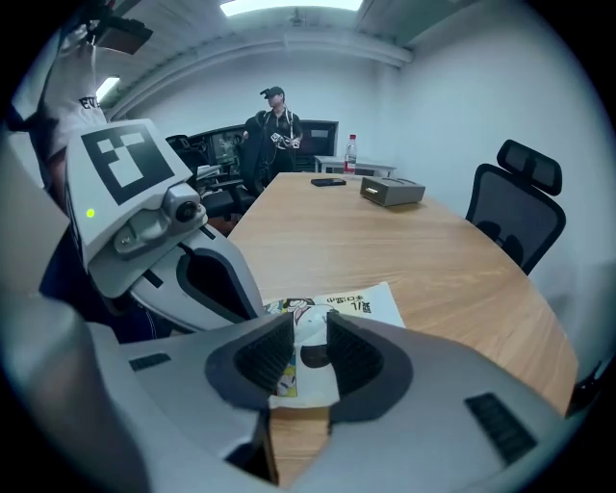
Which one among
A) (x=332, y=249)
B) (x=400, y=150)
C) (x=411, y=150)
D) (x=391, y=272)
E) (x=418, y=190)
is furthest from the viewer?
(x=400, y=150)

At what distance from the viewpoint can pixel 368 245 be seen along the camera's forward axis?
0.26m

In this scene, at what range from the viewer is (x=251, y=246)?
10.08 inches

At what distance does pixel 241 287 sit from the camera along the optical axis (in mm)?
121

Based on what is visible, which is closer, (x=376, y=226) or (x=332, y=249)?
(x=332, y=249)

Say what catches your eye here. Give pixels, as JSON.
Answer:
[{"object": "pack", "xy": [350, 306]}]

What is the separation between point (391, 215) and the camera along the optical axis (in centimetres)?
37.3

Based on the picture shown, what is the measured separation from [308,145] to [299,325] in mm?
3006

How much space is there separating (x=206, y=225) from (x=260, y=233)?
16.6 cm

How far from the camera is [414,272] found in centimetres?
20.4

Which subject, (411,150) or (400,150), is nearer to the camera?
(411,150)

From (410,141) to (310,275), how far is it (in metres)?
2.17

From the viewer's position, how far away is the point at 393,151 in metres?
1.69

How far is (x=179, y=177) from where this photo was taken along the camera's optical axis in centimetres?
9.2

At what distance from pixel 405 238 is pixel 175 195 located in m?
0.37

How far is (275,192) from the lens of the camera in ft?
1.70

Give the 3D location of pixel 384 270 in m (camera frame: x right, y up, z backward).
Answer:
(0.120, -0.040, -0.210)

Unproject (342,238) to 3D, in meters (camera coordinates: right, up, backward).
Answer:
(0.068, 0.013, -0.278)
